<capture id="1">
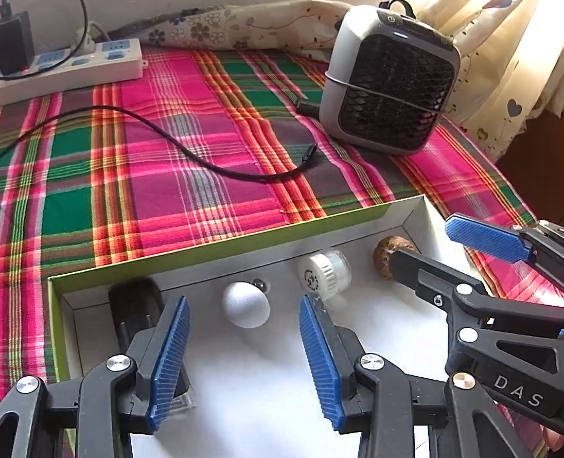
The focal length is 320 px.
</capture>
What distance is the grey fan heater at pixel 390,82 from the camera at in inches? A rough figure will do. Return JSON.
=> {"estimate_in": 9}
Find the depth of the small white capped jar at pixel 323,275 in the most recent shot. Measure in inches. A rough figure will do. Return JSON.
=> {"estimate_in": 6}
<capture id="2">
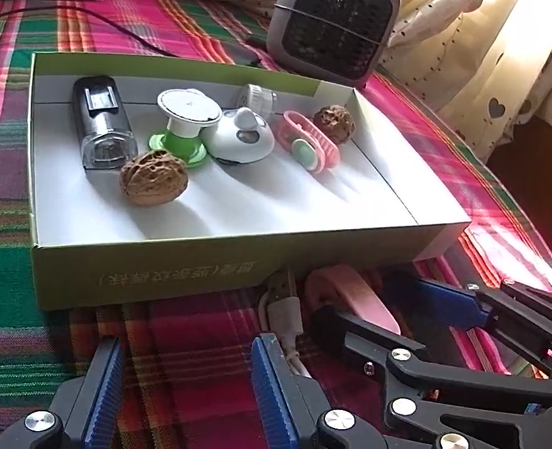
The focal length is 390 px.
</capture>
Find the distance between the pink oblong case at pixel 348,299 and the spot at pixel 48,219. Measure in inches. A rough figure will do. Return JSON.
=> {"estimate_in": 5}
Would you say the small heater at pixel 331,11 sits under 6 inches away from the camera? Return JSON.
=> {"estimate": false}
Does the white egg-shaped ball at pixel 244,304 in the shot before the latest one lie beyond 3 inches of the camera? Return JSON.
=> {"estimate": true}
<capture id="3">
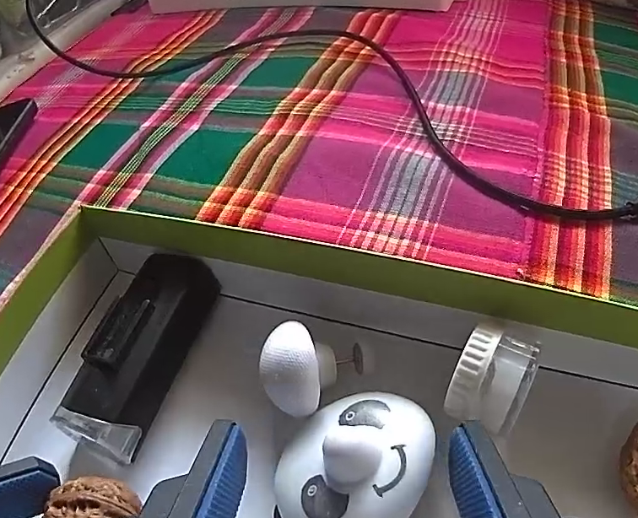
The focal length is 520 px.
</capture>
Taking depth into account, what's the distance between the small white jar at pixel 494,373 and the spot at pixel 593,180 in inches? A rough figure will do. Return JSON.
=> {"estimate_in": 5}
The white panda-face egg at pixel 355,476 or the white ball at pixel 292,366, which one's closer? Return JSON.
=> {"estimate": "white panda-face egg"}
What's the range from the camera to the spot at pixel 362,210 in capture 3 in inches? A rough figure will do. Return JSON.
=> {"estimate_in": 8}
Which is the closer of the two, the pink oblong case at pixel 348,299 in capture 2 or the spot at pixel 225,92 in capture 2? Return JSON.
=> {"estimate": "pink oblong case at pixel 348,299 in capture 2"}
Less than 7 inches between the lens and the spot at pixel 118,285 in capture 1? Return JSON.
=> {"estimate": true}
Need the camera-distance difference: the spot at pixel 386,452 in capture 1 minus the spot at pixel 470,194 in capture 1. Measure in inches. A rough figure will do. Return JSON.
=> {"estimate_in": -10}
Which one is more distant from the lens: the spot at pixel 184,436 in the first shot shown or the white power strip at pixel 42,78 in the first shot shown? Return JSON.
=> {"estimate": "white power strip at pixel 42,78 in the first shot shown"}
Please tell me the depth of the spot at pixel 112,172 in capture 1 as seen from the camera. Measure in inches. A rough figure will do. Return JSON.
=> {"estimate_in": 8}
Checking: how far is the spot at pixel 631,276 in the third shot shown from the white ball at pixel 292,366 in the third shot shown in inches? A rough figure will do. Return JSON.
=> {"estimate_in": 5}
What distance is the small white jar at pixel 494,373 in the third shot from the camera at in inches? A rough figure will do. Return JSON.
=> {"estimate_in": 5}
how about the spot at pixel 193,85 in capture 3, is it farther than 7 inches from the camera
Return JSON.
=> {"estimate": true}
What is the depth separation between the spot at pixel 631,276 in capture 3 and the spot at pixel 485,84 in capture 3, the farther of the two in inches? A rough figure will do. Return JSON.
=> {"estimate_in": 3}
